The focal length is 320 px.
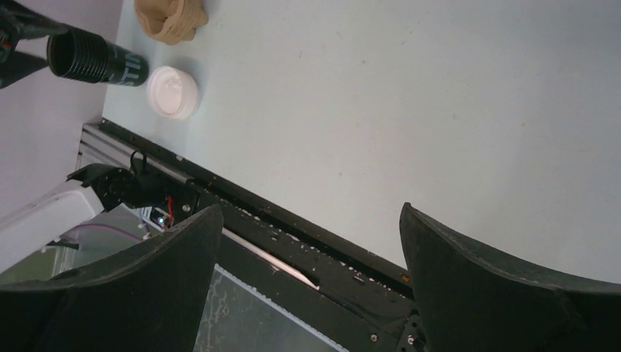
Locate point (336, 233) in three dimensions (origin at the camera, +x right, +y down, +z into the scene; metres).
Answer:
(0.034, 0.085, 0.471)

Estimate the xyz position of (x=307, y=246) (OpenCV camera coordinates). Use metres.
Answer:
(-0.010, 0.108, 0.491)

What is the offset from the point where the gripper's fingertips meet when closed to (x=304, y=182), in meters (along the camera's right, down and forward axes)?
(-0.012, -0.008, 0.343)

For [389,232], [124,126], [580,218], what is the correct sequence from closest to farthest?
[580,218]
[389,232]
[124,126]

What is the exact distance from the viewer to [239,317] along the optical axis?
1.815ft

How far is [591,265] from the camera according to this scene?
338 millimetres

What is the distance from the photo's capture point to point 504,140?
0.371 m

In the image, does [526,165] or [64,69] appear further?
[64,69]

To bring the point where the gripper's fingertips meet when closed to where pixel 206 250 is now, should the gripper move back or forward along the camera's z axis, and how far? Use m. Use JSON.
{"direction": "back", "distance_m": 0.025}

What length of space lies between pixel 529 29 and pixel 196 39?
525 mm

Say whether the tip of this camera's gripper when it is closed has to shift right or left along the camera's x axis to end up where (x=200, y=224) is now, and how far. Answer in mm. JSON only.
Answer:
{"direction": "left", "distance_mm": 41}

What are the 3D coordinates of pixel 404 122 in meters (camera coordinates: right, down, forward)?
(0.122, -0.071, 0.422)

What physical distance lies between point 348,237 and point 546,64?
1.050 ft

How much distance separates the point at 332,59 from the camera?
0.464 m

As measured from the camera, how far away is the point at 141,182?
0.564 m

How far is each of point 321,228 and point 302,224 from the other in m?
0.034

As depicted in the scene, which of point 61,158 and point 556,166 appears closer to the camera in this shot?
point 556,166

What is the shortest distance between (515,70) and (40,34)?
1.968 ft

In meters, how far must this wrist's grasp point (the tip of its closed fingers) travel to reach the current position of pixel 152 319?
0.081

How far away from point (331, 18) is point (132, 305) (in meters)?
0.474

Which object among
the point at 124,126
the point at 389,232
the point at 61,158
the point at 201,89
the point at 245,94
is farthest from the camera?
the point at 61,158

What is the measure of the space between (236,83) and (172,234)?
485mm

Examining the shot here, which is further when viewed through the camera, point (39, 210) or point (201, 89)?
point (201, 89)

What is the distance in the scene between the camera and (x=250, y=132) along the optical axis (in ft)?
1.757

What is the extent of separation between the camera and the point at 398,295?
16.94 inches

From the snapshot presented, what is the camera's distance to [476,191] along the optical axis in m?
0.386

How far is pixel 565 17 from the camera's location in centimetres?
34.1
